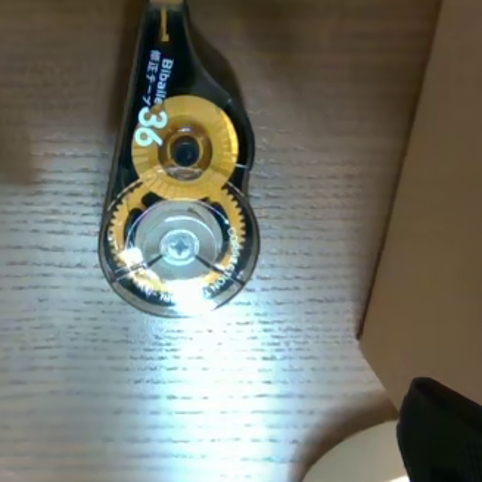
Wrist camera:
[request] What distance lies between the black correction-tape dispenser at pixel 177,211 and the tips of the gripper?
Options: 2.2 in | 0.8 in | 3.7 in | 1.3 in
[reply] 2.2 in
